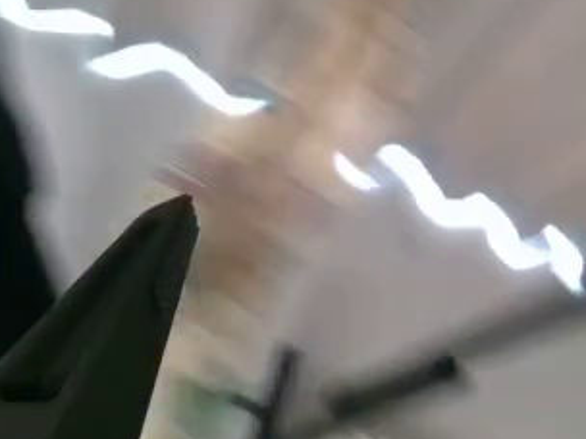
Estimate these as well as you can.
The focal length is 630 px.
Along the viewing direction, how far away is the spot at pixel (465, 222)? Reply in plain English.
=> The camera is 145 centimetres from the spot at pixel (465, 222).
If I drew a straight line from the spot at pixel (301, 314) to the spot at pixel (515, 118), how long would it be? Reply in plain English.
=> My estimate is 58 centimetres.
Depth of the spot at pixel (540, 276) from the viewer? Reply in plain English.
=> 147 centimetres.
